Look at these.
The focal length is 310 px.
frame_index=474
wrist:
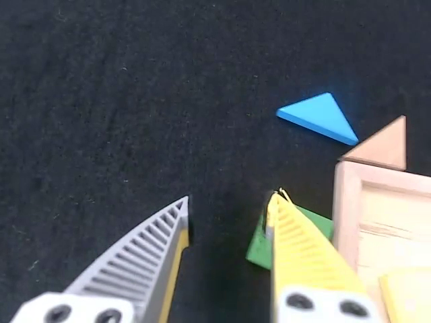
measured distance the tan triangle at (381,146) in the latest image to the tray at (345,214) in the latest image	4.5 centimeters
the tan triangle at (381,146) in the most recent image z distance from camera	17.0 centimeters
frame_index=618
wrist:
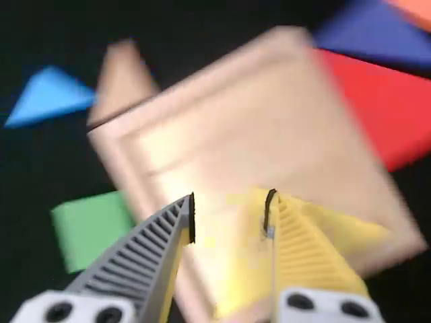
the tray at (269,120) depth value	15.9 centimeters
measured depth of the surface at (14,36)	16.9 centimeters
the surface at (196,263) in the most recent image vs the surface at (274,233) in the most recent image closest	The surface at (274,233) in the most recent image
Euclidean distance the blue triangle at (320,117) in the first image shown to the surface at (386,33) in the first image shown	8.6 centimeters
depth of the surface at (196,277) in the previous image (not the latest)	14.9 centimeters
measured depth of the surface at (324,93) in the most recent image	15.8 centimeters
